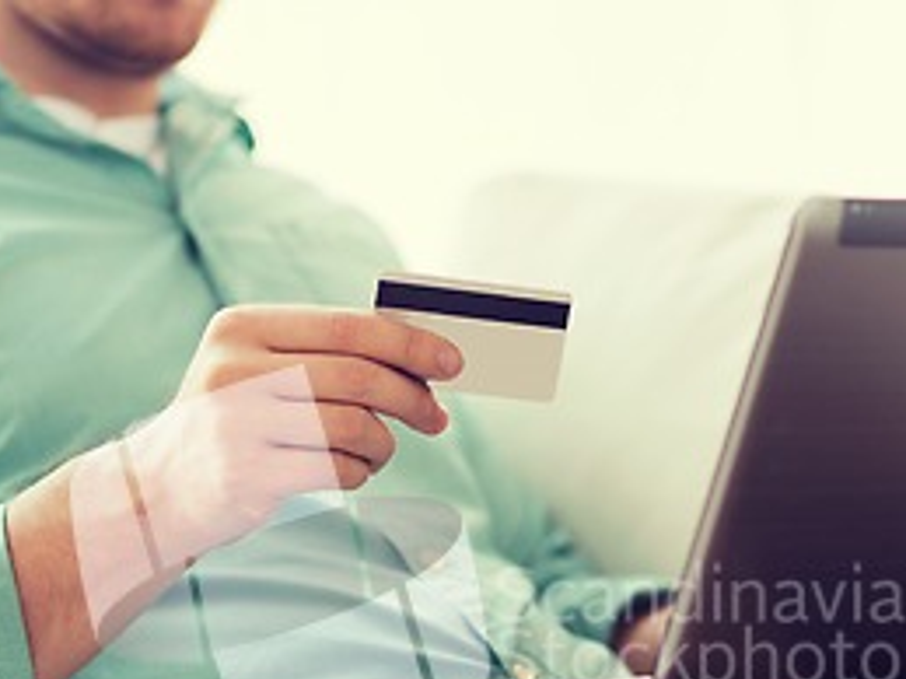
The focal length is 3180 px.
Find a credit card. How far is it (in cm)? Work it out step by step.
Location: (487, 330)
Edges: (376, 285), (561, 362)
Apparent size = √((561 − 376)² + (362 − 285)²) = 200 px
True size ≈ 8.0 cm
Distance from the camera = focal length × true size ÷ apparent size = 3180 × 8.0 ÷ 200 = 127.2 cm
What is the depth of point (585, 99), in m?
2.32
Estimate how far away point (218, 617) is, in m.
1.44
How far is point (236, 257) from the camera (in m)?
1.63
